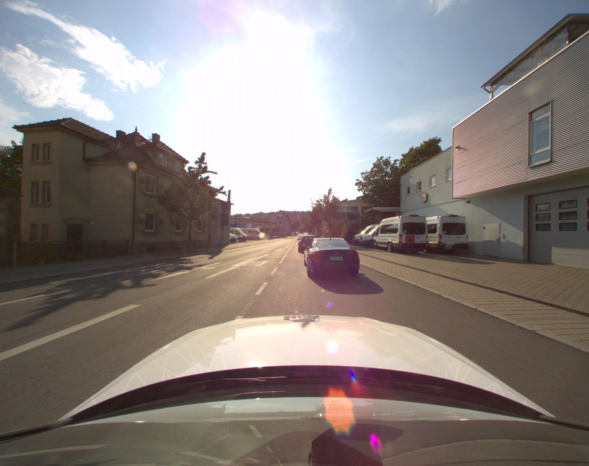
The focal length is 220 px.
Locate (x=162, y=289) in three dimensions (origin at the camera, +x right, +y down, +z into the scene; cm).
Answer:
(-397, 165, 642)

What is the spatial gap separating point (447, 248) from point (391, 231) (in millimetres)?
3710

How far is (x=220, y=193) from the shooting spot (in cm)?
2011

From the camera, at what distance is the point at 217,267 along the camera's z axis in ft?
33.8

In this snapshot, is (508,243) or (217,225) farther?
(217,225)

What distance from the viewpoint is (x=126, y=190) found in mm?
15362

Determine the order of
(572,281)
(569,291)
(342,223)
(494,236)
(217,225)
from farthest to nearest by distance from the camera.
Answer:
(342,223)
(217,225)
(494,236)
(572,281)
(569,291)

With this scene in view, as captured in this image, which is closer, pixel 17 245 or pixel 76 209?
pixel 17 245

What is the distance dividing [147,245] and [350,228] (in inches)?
928

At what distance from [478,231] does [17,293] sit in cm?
2210

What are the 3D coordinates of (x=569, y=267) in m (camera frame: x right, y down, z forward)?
(11.39, 1.48, 9.27)

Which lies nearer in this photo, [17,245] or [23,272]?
[23,272]

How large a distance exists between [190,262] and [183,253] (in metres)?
5.61

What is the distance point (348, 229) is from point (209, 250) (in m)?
18.5

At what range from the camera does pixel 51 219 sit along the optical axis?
563 inches

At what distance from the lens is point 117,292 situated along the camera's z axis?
6107 mm

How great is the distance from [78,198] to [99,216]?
161 cm

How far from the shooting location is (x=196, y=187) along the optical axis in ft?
56.7

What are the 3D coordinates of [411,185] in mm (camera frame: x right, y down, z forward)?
(12572, -5069, 24461)

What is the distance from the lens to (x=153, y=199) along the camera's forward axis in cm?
1729

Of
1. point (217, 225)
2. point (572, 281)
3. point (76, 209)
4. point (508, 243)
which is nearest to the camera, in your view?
point (572, 281)

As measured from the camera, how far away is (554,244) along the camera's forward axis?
10632 millimetres

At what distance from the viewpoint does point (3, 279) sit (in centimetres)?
784
